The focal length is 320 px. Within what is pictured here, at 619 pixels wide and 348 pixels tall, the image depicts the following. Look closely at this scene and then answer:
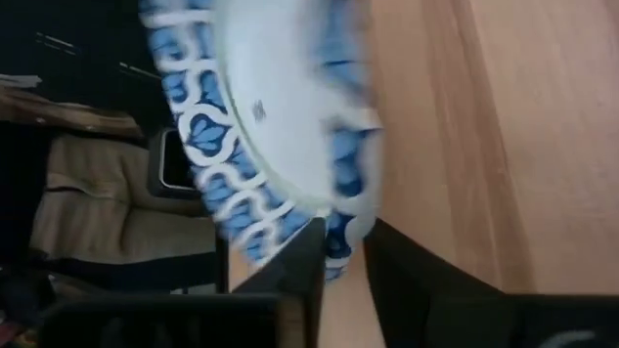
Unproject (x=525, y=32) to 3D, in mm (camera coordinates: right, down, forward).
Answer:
(84, -55, 121)

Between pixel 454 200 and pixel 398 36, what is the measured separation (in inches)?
3.51

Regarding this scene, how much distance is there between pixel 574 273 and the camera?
3.98 inches

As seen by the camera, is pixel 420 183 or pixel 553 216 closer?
pixel 553 216

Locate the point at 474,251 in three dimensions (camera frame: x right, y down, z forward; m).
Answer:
(0.065, 0.031, 0.123)

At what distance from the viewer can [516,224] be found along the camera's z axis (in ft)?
0.375

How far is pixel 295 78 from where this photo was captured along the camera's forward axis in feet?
0.408

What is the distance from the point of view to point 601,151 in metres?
0.101

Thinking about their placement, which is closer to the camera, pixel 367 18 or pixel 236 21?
pixel 236 21

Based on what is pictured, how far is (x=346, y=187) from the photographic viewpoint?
9.2cm

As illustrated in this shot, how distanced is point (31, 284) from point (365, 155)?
1.437 feet

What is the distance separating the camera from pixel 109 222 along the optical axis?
0.437 metres

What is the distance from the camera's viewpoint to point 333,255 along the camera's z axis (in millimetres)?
97

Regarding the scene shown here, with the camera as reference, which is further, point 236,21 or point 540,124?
point 236,21

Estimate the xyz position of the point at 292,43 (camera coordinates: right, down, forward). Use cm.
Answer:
(-0.6, -5.1, 12.3)

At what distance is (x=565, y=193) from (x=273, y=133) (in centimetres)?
11.2

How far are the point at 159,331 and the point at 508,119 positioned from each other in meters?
0.133

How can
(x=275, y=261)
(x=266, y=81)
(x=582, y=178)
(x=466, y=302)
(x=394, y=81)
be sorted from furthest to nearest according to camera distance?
(x=394, y=81)
(x=266, y=81)
(x=582, y=178)
(x=275, y=261)
(x=466, y=302)

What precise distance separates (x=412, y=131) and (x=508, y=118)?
0.040 m

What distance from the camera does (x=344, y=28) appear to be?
3.98 inches

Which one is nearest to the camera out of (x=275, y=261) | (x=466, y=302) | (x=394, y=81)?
(x=466, y=302)

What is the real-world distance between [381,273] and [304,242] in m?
0.022

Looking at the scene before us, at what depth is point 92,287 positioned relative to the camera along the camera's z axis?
388 millimetres
